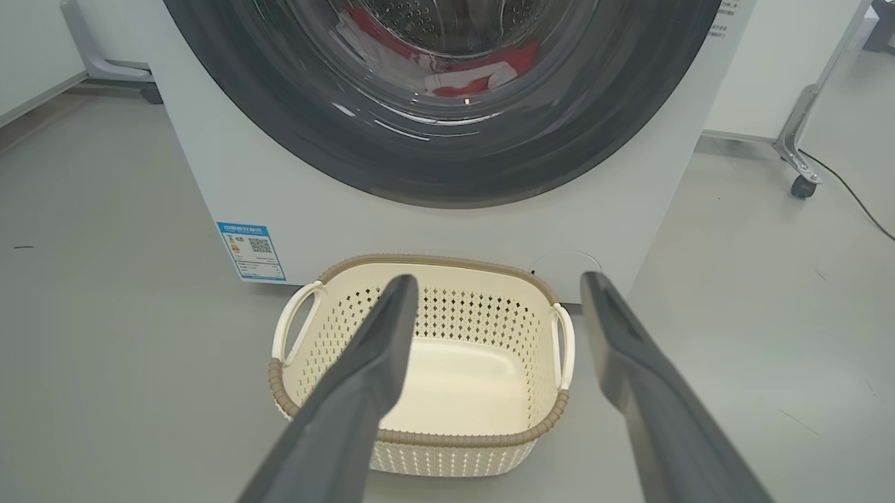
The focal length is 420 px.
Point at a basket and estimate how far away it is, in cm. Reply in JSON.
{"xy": [482, 402], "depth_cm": 51.2}
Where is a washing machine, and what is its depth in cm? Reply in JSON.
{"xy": [437, 72], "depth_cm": 44.0}
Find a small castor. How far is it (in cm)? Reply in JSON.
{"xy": [804, 187], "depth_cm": 104.0}
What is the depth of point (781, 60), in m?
0.961
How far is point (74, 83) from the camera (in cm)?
83.7
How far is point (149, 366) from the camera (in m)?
0.466
